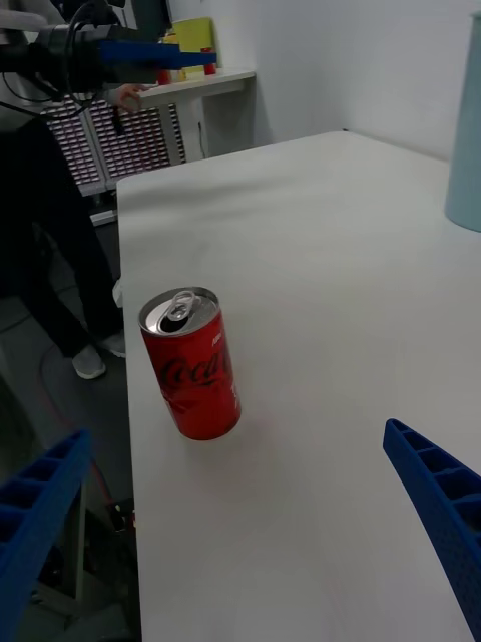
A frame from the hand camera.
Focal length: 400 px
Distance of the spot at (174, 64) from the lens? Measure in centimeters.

56.7 centimeters

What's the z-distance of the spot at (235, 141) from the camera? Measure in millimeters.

2179 millimeters

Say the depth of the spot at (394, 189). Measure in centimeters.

64.0 centimeters

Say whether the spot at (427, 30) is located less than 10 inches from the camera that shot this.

no

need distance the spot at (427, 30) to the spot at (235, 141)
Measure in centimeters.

160.4 centimeters

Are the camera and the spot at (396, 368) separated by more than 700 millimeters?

no

